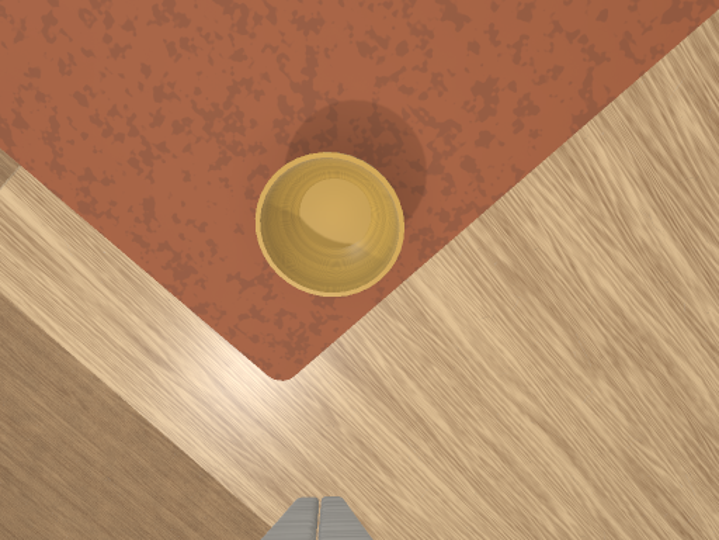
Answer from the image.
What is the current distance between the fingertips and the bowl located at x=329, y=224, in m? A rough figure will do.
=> roughly 0.24 m
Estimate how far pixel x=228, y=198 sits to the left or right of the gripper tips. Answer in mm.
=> left 78 mm
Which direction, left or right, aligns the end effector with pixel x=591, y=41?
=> right
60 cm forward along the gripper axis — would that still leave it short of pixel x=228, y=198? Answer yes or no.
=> no
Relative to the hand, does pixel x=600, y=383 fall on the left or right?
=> right
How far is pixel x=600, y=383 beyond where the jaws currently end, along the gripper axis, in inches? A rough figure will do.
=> roughly 9 in
